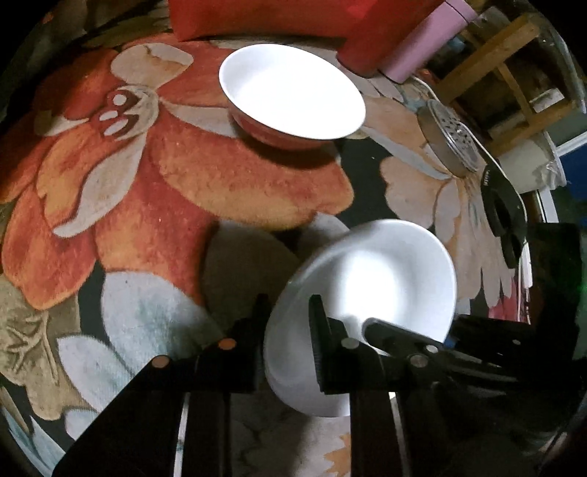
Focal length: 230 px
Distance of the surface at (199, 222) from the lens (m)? That's 0.13 m.
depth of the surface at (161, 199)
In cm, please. I'd say 13 cm.
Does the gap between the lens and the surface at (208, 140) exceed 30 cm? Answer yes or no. no
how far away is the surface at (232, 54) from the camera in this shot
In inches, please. Somewhere near 4 in.
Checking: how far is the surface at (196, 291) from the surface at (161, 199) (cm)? About 6 cm, straight-line.
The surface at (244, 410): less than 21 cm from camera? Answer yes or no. yes
